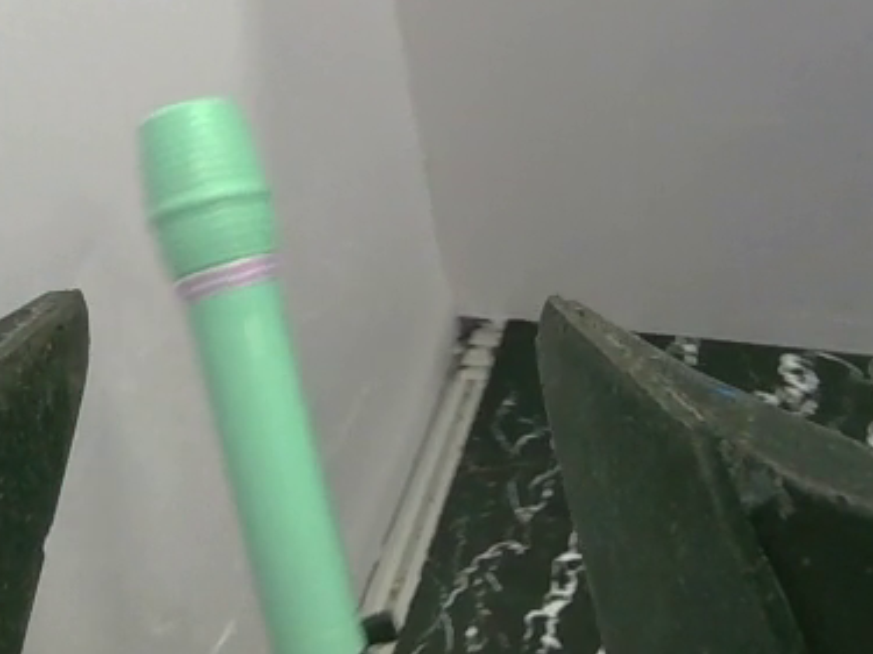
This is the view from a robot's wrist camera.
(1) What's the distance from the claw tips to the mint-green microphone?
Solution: 0.169 meters
